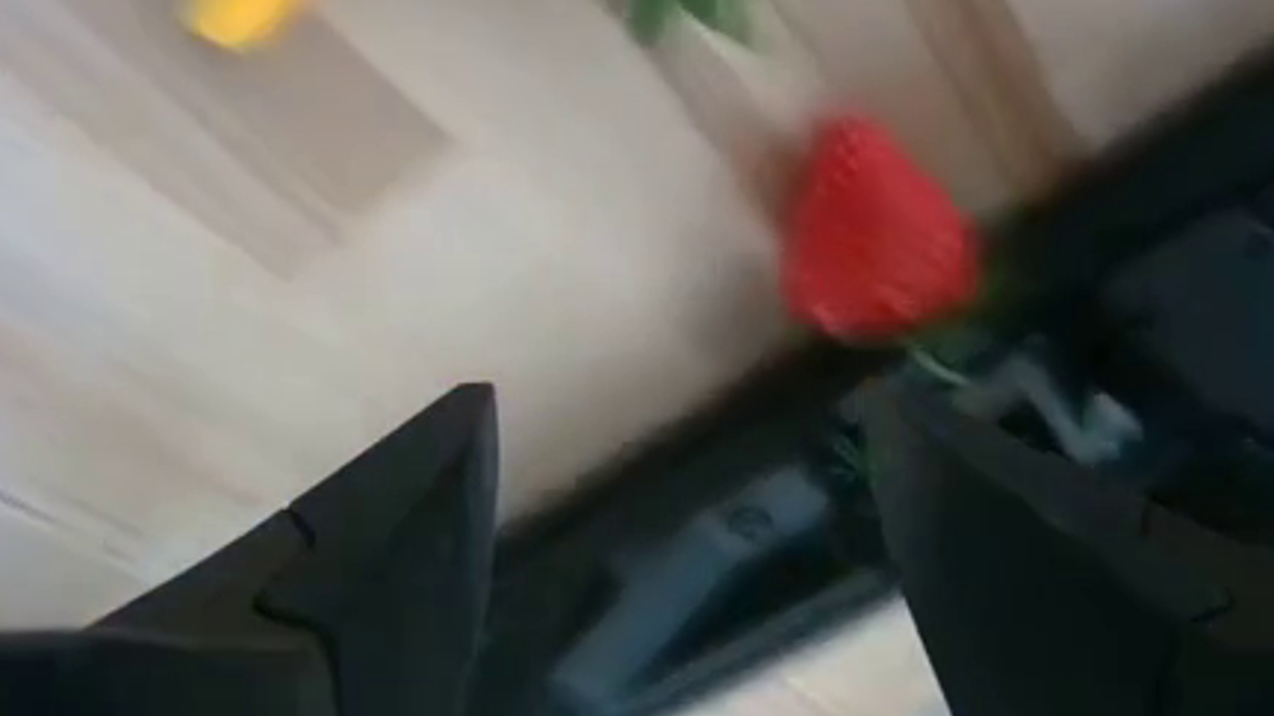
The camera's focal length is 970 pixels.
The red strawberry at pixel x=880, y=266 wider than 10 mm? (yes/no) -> Yes.
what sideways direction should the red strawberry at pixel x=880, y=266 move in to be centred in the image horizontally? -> Left.
